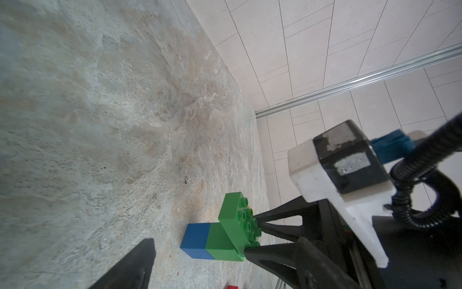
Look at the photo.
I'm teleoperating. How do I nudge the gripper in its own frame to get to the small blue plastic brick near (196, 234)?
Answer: Left 3.5 centimetres, down 9.2 centimetres and forward 7.7 centimetres.
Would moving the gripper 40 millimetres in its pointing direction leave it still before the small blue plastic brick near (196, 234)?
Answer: Yes.
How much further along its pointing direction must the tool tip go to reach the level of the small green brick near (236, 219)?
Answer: Approx. 4.6 centimetres.
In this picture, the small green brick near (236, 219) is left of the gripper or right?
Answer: Right.
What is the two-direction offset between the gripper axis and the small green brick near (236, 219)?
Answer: Right 1.2 centimetres and down 3.3 centimetres.
